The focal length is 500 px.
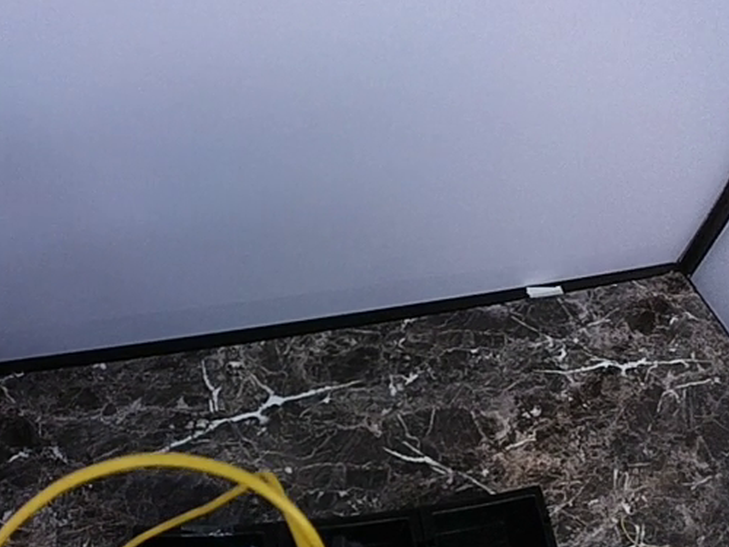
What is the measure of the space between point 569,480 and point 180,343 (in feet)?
1.609

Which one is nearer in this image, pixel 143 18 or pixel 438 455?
pixel 143 18

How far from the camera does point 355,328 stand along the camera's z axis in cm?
62.4

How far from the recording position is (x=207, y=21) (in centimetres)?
34.9

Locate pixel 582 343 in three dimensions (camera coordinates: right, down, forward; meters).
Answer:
(0.306, 0.094, 0.652)

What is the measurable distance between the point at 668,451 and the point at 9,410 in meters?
0.818

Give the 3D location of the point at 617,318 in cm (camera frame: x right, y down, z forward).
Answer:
(38.5, 6.4, 69.4)

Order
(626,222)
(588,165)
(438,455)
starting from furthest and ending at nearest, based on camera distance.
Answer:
(626,222), (588,165), (438,455)

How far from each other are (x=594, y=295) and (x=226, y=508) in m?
0.601

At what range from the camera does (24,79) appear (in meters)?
0.322

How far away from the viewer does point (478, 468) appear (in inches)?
19.91

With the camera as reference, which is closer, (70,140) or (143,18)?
(143,18)

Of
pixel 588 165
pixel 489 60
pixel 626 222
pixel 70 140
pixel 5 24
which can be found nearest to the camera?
pixel 5 24

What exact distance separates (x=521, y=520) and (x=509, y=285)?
1.230 ft

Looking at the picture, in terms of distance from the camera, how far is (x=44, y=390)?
497 mm

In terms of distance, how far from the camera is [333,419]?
529mm

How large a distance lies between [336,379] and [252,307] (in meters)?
0.135

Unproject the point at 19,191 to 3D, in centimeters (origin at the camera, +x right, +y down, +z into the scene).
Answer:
(-32.2, -8.2, 38.9)

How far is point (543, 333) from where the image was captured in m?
0.657

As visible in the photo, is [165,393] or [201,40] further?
[165,393]

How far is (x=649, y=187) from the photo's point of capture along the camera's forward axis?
662 millimetres

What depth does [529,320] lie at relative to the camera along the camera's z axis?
2.196 feet

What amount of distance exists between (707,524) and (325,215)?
0.601m
